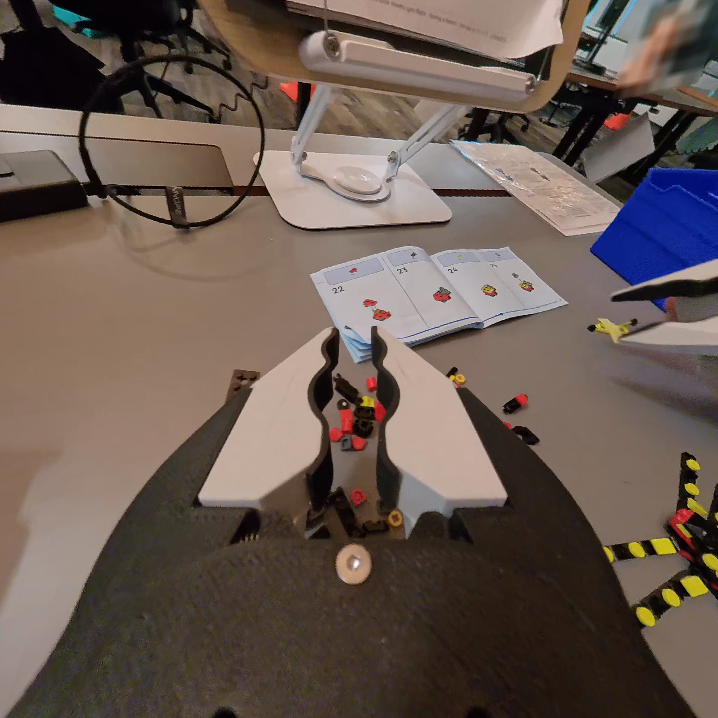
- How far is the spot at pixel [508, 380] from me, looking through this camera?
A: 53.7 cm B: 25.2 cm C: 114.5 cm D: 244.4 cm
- B
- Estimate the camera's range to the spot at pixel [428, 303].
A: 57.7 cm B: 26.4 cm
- B
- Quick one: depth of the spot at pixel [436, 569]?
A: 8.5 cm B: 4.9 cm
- B
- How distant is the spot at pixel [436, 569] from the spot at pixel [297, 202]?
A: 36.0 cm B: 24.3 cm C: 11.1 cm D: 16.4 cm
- A
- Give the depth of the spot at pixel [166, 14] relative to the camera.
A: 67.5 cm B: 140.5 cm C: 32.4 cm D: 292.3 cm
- B
